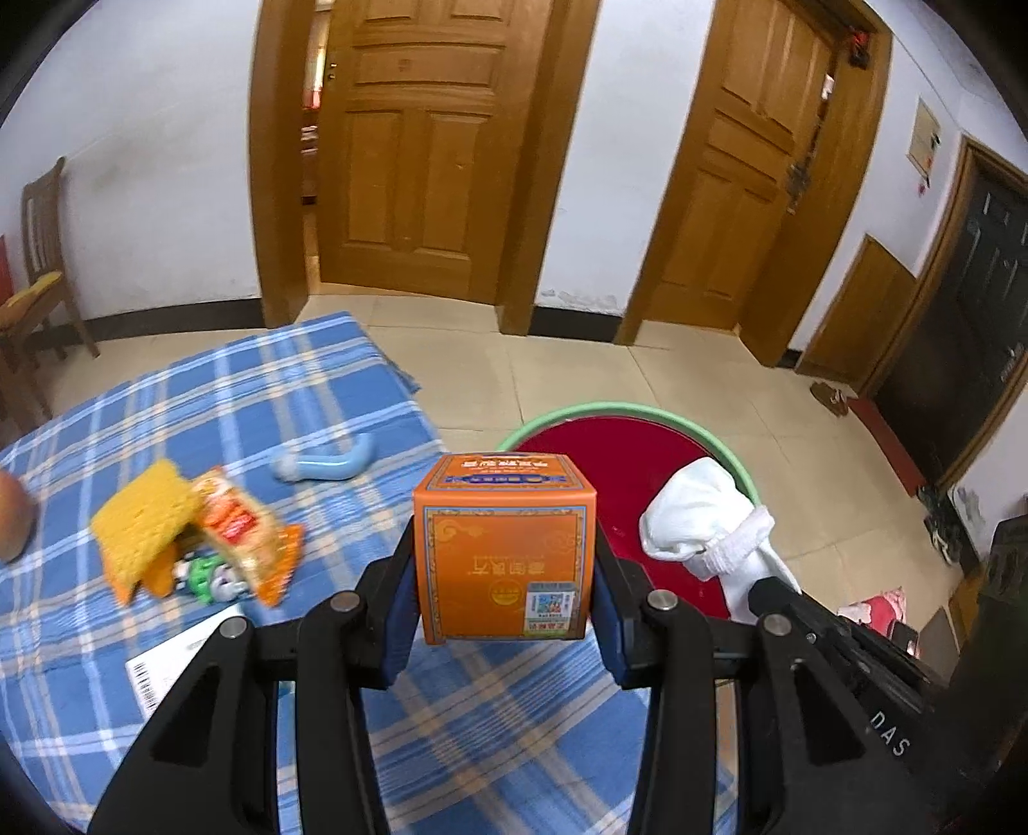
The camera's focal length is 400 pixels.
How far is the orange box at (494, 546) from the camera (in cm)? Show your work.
Physical span ≈ 4.3 cm
Edges: (415, 549), (594, 544)
Span in the image = √((594 − 415)² + (549 − 544)²) = 179 px
Depth = focal length × physical span ÷ span in the image = 400 × 4.3 ÷ 179 = 9.6 cm
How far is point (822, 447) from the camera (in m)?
1.321
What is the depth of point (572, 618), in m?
0.093
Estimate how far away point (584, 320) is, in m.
1.421
